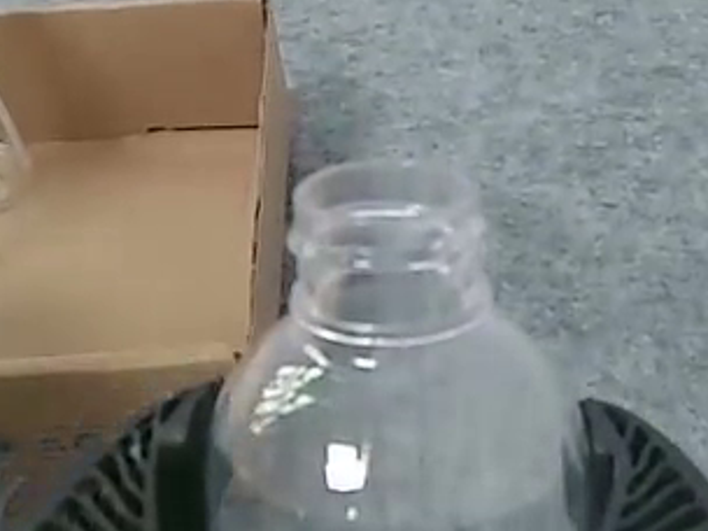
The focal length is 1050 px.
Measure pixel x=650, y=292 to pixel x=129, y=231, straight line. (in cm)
Close to 14.8 cm.
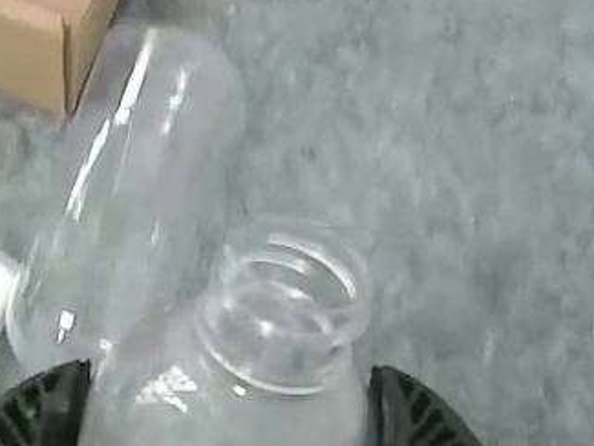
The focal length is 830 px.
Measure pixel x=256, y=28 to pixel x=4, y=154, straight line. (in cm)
Close to 9.1 cm.
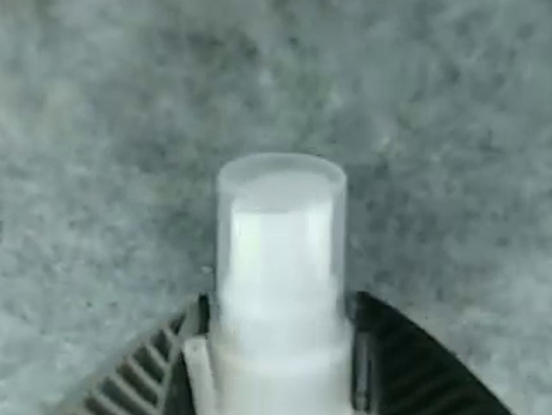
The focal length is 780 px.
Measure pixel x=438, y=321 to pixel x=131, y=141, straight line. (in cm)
Close to 5.6 cm.
